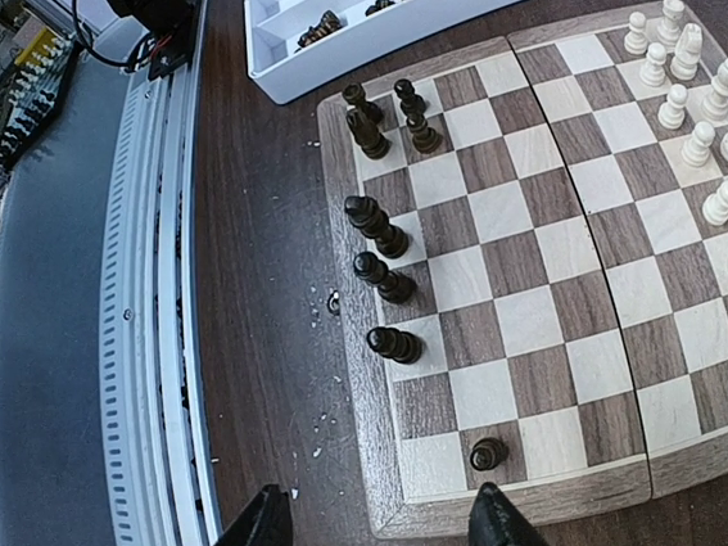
Prompt: How far away does point (489, 3) sit from the point where this was shot (m)? Just the number.
Response: 0.289

Prompt: What's the camera depth reading for point (260, 446) (m)? Just the number.
Response: 0.268

Prompt: How far apart, point to point, are point (726, 248) and point (270, 123) (m)? Just the number.
Response: 0.341

Prompt: Checking: how far is point (141, 511) from point (503, 73) (m)? Just the number.
Response: 0.421

